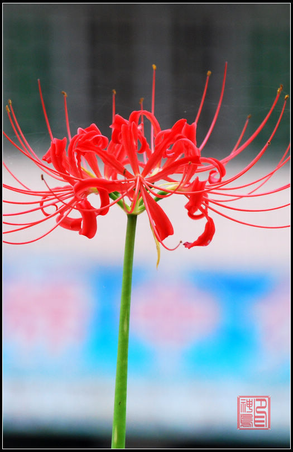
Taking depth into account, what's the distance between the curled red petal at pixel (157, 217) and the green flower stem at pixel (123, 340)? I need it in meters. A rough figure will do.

I'd say 0.08 m.

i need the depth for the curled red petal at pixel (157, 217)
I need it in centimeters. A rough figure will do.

Maybe 44 cm.

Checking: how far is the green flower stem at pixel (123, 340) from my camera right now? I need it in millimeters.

457 mm, roughly.

